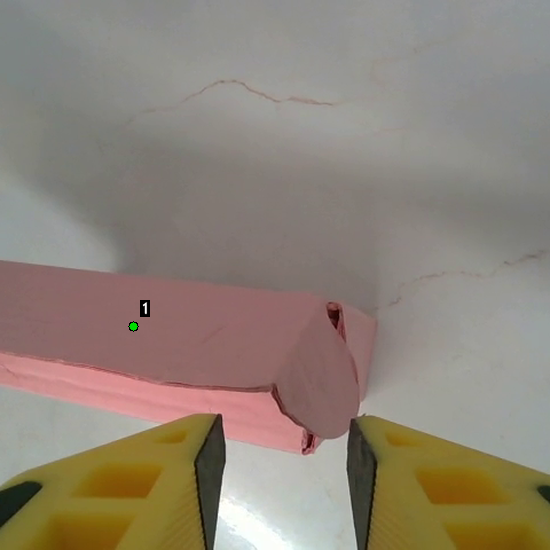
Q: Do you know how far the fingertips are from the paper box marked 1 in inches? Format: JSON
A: {"value_in": 2.6}
